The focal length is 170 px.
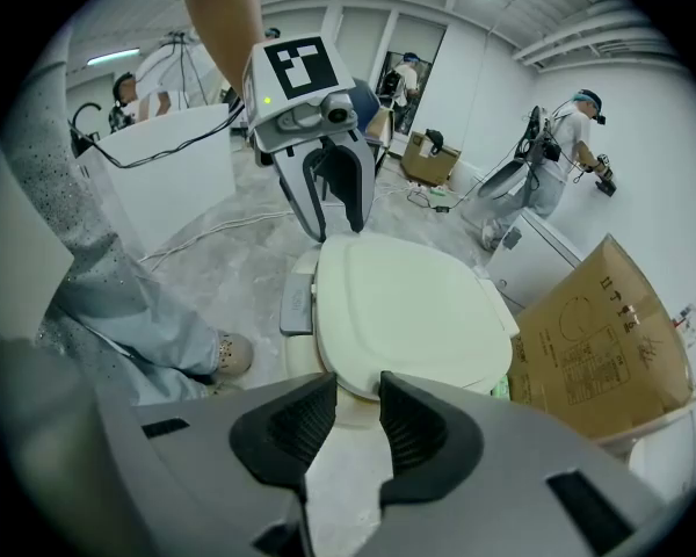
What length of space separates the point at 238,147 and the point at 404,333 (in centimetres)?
275.1

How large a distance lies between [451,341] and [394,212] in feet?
4.176

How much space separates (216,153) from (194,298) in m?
0.864

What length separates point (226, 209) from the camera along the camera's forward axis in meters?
0.924

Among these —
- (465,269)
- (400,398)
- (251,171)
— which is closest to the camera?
(400,398)

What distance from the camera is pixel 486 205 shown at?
1.360 meters

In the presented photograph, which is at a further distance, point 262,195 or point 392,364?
point 262,195

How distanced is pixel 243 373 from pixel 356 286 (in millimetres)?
505

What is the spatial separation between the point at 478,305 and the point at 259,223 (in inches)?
39.64

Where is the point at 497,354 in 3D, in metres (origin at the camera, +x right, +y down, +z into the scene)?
(0.159, 0.080, 0.143)

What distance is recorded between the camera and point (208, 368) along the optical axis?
367 mm

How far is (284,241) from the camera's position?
32.58 inches

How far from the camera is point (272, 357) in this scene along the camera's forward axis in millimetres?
490

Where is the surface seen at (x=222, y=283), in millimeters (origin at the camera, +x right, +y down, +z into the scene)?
(-493, 16, 616)

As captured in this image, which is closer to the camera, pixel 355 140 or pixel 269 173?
pixel 355 140

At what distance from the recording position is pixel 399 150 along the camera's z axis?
106.43 inches

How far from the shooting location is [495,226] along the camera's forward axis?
1.136 meters

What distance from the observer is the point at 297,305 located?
0.508 feet

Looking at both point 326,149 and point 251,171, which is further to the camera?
point 251,171

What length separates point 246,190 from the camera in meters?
1.096

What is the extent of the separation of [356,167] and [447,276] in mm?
171

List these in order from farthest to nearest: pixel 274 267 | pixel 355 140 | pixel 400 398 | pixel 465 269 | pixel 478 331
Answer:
pixel 274 267, pixel 465 269, pixel 355 140, pixel 478 331, pixel 400 398

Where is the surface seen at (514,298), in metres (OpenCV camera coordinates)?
(1.058, 0.117, 0.856)
